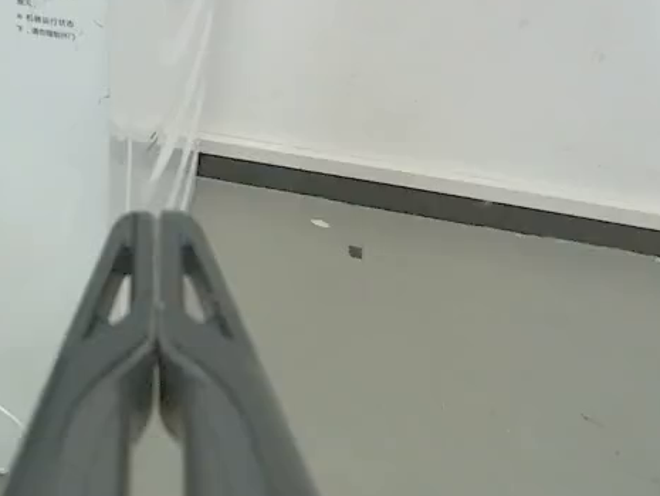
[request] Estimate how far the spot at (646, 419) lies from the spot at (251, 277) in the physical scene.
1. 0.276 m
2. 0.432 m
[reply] 2. 0.432 m
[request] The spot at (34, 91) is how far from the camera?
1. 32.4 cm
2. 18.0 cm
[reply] 1. 32.4 cm
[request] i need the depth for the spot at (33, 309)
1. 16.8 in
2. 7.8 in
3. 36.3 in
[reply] 1. 16.8 in
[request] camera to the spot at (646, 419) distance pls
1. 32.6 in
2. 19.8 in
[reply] 1. 32.6 in
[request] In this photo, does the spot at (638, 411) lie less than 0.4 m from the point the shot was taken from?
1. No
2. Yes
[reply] 1. No
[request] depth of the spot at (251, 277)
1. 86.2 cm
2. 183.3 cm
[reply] 1. 86.2 cm
